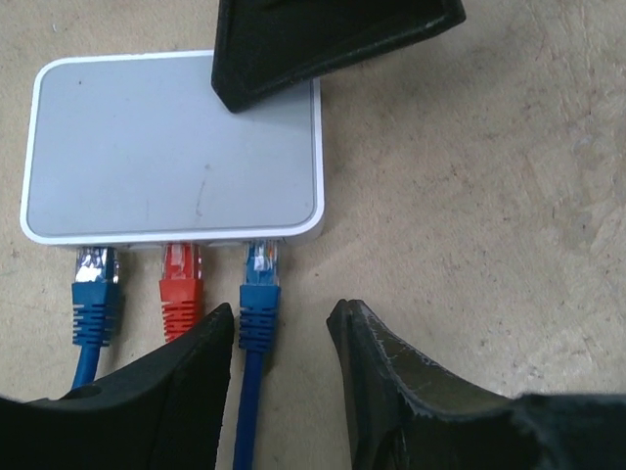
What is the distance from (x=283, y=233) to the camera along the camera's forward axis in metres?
0.138

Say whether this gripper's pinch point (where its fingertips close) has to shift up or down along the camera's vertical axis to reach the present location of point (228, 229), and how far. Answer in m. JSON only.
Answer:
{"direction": "up", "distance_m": 0.027}

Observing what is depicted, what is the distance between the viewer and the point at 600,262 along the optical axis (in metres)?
0.153

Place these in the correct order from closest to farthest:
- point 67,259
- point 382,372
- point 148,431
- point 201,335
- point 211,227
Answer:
1. point 148,431
2. point 382,372
3. point 201,335
4. point 211,227
5. point 67,259

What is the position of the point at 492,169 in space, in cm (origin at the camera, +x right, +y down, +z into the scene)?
(6.9, -2.5, 16.1)

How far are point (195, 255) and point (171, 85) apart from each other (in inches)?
2.37

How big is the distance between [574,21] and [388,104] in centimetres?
8.6

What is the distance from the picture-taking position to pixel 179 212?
0.140m

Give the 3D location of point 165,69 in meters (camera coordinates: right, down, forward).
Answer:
(-0.052, -0.059, 0.149)

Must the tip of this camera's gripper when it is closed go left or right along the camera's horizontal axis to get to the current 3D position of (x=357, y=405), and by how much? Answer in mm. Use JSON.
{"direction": "right", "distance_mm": 18}

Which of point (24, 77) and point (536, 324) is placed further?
point (24, 77)

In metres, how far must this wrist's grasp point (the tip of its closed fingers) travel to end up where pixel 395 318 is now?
0.037

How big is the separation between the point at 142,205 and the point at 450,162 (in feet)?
0.375

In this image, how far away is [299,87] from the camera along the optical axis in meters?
0.147

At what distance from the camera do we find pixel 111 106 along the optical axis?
0.148 meters

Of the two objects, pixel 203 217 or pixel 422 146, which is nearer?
pixel 203 217

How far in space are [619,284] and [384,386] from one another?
0.121 metres

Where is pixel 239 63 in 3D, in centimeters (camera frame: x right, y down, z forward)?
(-2.3, -5.3, 13.0)

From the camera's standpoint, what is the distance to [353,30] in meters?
0.116

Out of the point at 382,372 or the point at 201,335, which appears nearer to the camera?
the point at 382,372

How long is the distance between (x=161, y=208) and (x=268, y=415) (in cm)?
8.1

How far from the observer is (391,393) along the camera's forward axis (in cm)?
7.7

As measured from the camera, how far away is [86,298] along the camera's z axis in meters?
0.144

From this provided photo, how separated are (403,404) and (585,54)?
17.2cm

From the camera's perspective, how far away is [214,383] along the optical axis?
0.354 ft

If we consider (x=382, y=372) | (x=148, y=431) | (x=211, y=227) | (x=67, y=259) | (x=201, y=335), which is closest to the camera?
(x=148, y=431)

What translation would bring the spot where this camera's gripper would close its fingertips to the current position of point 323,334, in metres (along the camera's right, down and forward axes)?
(0.011, 0.010, 0.004)
